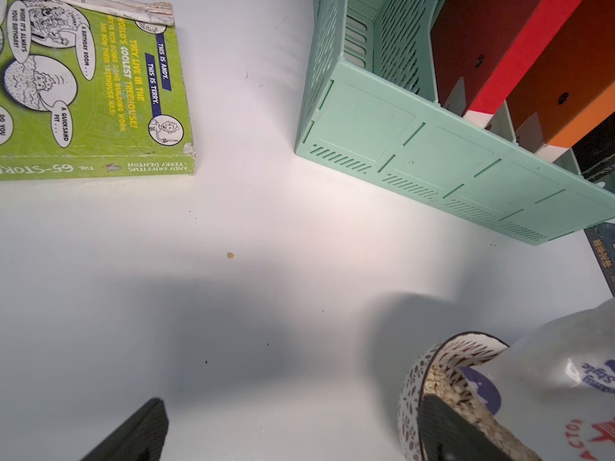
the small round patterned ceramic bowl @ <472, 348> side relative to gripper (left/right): Right.
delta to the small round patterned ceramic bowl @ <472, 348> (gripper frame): 12.5 cm to the right, 5.1 cm down, 7.3 cm forward.
